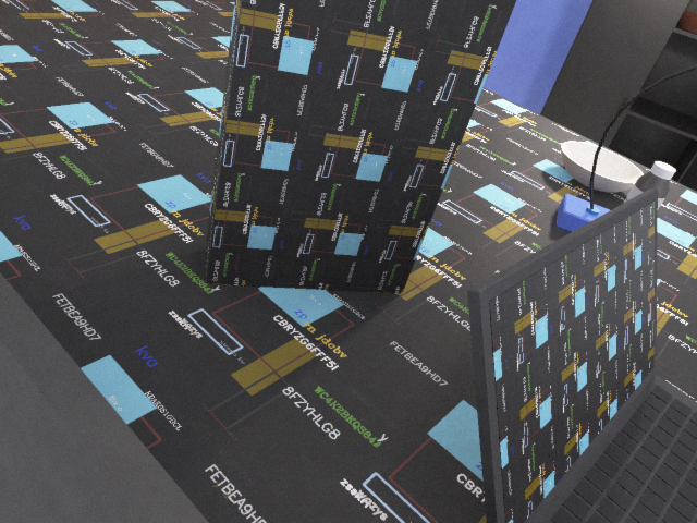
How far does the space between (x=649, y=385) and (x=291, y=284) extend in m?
0.36

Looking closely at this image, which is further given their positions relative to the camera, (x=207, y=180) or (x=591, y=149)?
(x=591, y=149)

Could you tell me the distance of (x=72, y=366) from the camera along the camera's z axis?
0.27 m

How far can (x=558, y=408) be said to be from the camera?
40.5 centimetres

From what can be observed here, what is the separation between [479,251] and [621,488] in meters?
0.32

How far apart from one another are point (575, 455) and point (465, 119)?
0.28 meters

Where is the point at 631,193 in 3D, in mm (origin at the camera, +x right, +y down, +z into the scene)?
(421, -101, 847)

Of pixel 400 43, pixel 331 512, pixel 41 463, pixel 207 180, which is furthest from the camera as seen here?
pixel 207 180

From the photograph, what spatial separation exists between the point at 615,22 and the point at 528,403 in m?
2.12

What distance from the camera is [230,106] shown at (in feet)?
1.40

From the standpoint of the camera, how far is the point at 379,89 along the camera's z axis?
443mm

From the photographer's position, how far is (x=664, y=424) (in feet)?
1.66

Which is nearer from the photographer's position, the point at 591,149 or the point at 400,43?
the point at 400,43

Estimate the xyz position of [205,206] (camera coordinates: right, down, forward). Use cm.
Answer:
(-15.8, -6.1, 62.7)

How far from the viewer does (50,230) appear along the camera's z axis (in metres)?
0.53

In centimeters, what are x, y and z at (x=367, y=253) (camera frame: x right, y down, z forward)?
(1.8, -0.8, 54.3)

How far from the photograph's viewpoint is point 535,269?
36.2 cm

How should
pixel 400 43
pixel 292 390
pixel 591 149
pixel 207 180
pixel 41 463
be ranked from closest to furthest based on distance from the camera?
1. pixel 41 463
2. pixel 400 43
3. pixel 292 390
4. pixel 207 180
5. pixel 591 149

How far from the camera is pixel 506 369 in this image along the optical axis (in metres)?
0.35

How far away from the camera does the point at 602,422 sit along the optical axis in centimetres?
47.0

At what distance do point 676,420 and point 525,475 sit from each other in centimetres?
22.6

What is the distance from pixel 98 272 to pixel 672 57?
8.175 feet
